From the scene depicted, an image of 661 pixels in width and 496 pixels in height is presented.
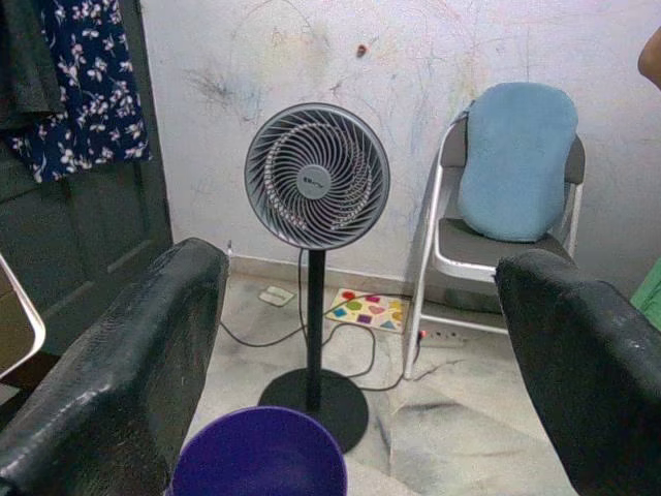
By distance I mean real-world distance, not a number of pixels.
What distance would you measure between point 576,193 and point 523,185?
0.489 ft

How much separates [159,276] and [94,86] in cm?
129.1

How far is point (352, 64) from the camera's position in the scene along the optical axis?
1247 millimetres

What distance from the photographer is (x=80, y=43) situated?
3.513 ft

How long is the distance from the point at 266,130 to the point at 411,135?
70.5 centimetres

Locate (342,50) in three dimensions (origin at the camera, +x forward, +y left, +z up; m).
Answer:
(1.237, -0.037, 0.574)

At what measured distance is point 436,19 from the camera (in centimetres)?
115.2

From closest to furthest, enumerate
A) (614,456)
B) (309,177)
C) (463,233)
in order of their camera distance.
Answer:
1. (614,456)
2. (309,177)
3. (463,233)

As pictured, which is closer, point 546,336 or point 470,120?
point 546,336

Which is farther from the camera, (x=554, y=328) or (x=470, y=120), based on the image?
(x=470, y=120)

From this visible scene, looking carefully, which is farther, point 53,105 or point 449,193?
point 449,193

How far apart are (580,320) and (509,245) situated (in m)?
1.110

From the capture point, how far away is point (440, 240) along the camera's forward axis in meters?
1.106

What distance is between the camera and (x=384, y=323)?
4.510 feet

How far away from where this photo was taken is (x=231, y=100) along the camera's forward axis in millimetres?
1373

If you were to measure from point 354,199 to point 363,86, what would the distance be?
0.682 m

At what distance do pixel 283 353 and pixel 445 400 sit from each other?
472 millimetres

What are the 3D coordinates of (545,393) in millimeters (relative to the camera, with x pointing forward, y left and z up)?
(81, -42, -29)

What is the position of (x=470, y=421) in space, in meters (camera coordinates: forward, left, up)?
(1.047, -0.349, -0.436)

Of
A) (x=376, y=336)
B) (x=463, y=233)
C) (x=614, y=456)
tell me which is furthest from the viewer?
(x=376, y=336)

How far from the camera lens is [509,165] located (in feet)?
3.641

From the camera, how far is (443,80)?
1.209 metres

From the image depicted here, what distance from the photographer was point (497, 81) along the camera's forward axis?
1.179 metres
